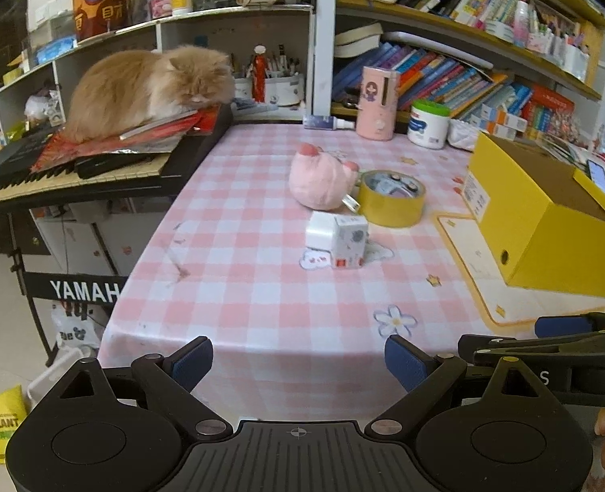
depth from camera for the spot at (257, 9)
Approximately 22.9 in.
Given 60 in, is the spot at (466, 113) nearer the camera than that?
Yes.
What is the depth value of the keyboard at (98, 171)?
Approximately 18.2 in.
